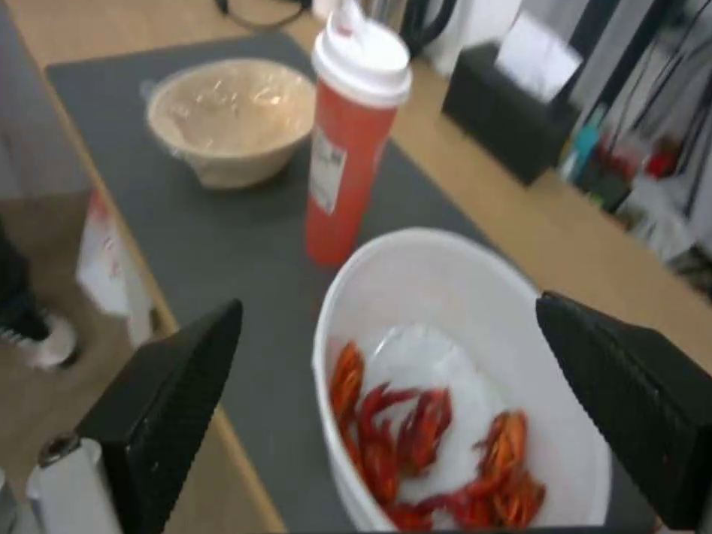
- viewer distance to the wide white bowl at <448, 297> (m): 0.38
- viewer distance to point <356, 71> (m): 0.29
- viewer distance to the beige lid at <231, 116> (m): 0.48
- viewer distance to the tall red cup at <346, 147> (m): 0.33
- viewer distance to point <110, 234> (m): 1.18
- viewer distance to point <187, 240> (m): 0.41
